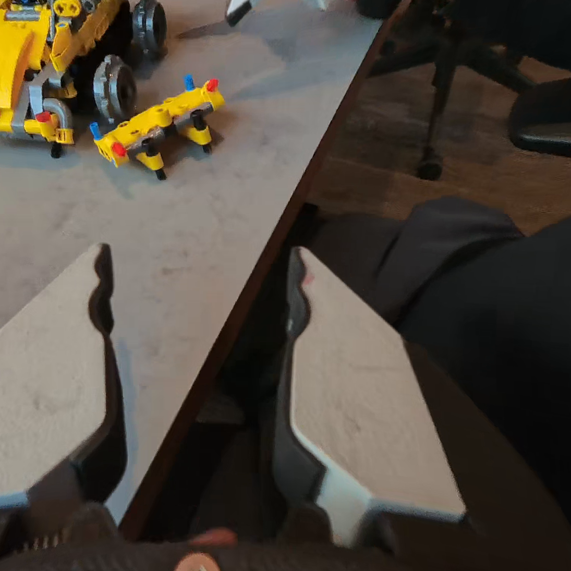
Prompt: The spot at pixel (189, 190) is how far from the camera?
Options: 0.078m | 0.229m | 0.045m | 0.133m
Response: 0.229m

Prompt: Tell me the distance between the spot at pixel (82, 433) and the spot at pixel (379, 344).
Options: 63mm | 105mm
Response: 63mm

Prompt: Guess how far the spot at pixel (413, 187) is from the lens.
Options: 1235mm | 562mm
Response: 1235mm

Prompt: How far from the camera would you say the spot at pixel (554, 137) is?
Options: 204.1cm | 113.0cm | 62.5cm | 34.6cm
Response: 34.6cm

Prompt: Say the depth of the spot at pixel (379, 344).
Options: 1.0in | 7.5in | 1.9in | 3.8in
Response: 3.8in

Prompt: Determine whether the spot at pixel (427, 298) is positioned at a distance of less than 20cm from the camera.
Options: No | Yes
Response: No

